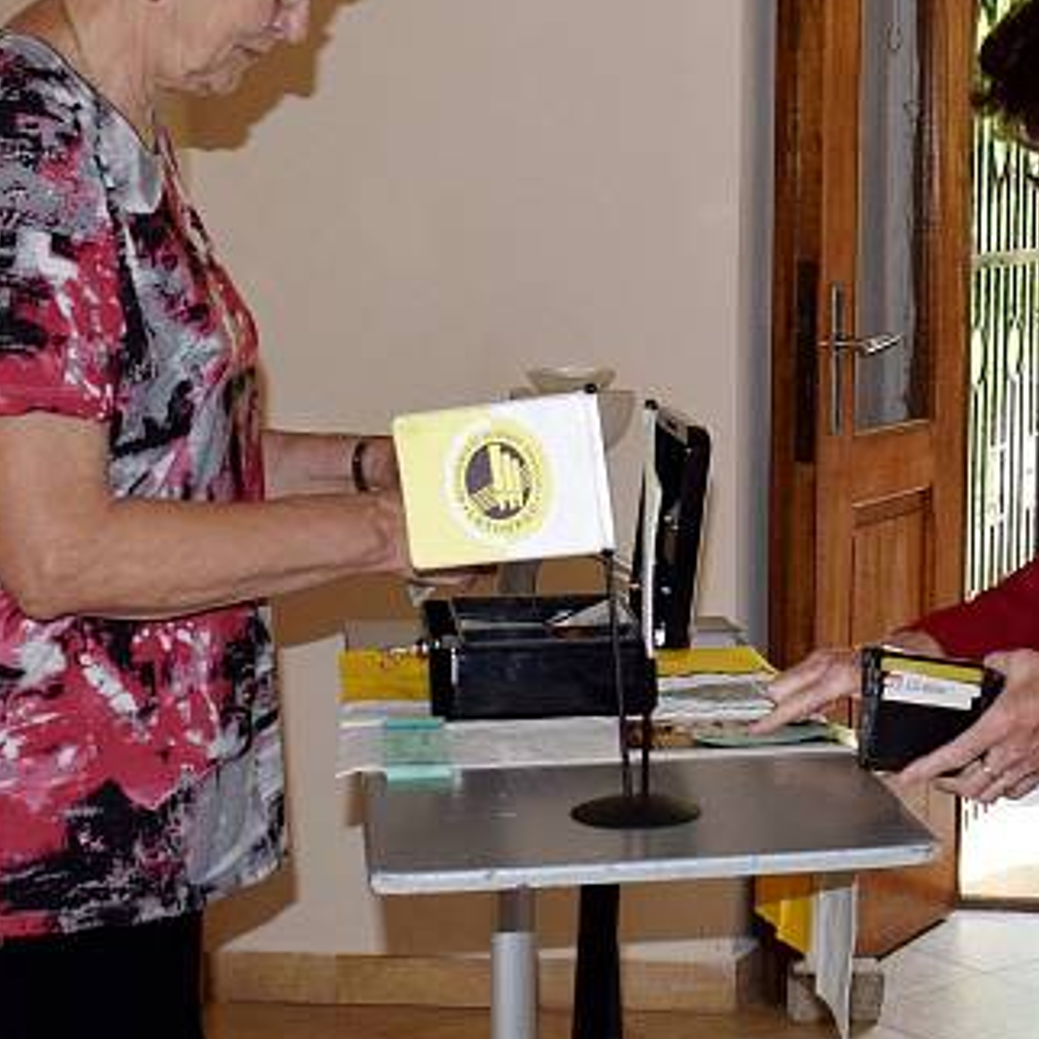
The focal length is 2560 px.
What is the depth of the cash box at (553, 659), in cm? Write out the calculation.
Opposite edges: (425, 665), (654, 659)
Real size ≈ 21.7 cm
Size in pixels = sqrt((654 - 425)^2 + (665 - 659)^2) = 229 px
Depth = focal length * real size / size in pixels = 2560 * 21.7 / 229 = 242.6 cm
